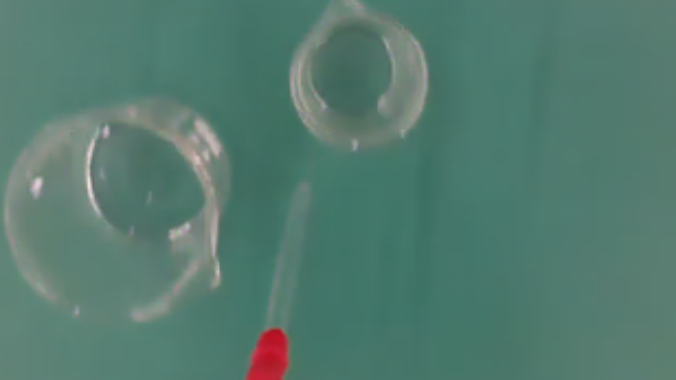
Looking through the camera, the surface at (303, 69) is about 490 millimeters away.
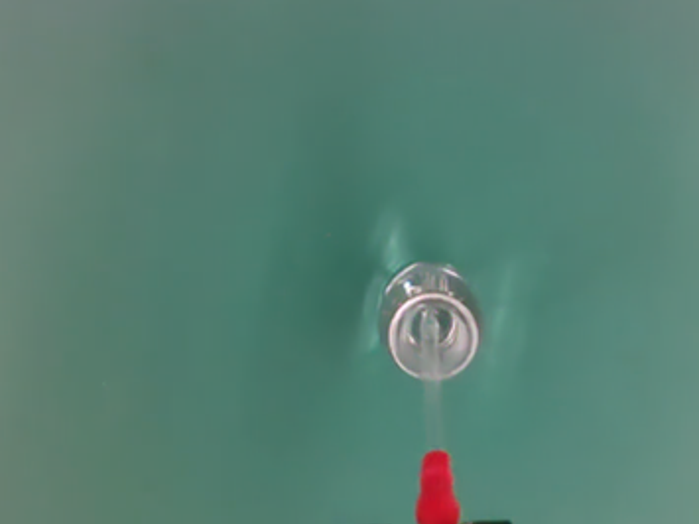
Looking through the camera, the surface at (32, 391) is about 457 millimeters away.
